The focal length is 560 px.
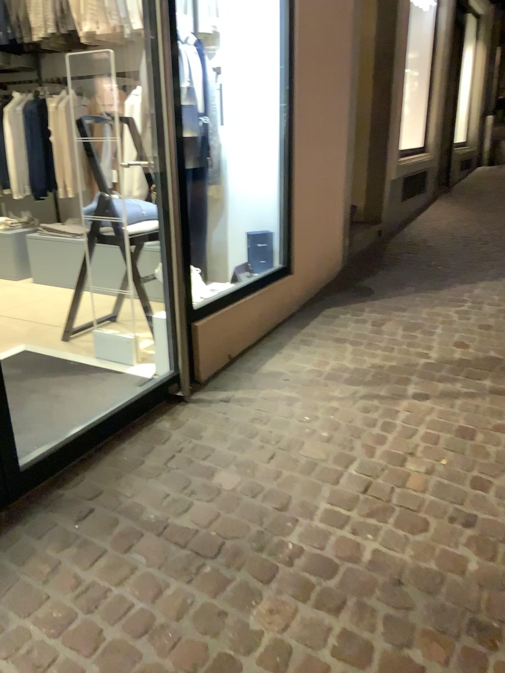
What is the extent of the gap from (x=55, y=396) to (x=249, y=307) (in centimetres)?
115

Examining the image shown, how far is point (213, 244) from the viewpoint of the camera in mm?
4086

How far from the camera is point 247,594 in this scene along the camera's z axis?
5.15ft

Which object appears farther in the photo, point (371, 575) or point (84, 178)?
point (84, 178)

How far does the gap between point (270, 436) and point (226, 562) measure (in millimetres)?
711

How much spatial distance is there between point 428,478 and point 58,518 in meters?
1.31

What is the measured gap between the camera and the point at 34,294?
4.51 meters

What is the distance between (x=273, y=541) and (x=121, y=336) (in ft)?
5.93

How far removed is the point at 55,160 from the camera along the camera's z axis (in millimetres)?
4477

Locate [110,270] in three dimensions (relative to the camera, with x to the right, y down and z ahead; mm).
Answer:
(-1208, -500, 4773)

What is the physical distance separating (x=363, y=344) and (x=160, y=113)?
1.66 metres

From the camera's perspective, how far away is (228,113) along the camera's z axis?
3.51 meters

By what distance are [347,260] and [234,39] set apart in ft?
6.62

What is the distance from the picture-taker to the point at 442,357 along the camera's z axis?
299 cm

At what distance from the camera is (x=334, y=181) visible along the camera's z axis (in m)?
4.12

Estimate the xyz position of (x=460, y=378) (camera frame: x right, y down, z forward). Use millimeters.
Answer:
(1039, 246, 2770)

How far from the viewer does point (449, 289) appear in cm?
402

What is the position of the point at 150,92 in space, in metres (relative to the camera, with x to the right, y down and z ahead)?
(-0.41, -0.96, 2.26)

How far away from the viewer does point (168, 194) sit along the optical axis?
2.40 m

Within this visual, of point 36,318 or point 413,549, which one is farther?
point 36,318

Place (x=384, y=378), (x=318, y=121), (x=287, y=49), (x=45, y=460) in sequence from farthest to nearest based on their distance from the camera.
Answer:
1. (x=318, y=121)
2. (x=287, y=49)
3. (x=384, y=378)
4. (x=45, y=460)

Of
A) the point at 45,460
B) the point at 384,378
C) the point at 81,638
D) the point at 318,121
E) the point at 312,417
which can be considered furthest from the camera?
the point at 318,121
